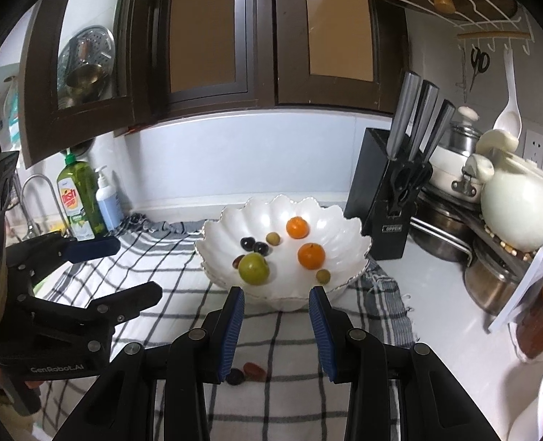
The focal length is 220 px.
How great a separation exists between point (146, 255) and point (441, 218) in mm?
613

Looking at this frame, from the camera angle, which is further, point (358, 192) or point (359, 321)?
point (358, 192)

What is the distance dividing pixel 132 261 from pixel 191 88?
48.4cm

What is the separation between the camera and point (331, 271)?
35.0 cm

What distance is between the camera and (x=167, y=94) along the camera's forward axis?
0.53m

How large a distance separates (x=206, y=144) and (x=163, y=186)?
0.16 m

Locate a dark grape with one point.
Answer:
(235, 377)

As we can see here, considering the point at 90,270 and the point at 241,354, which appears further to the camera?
the point at 90,270

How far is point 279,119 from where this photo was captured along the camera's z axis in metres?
0.44

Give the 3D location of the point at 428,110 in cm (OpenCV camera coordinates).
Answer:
(20.8, -15.1, 21.6)

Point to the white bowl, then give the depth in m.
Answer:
(284,218), 0.472 m

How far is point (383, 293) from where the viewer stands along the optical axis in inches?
12.28

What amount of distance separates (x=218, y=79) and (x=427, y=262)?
2.250 ft

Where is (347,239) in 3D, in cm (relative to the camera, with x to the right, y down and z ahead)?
(13.6, 3.3, 38.5)

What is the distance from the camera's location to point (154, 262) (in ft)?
1.32

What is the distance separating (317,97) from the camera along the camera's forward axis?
1.556 feet

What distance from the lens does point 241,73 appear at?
1.674 ft

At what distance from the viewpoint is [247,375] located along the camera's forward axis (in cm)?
21.0

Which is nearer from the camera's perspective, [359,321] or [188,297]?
[359,321]
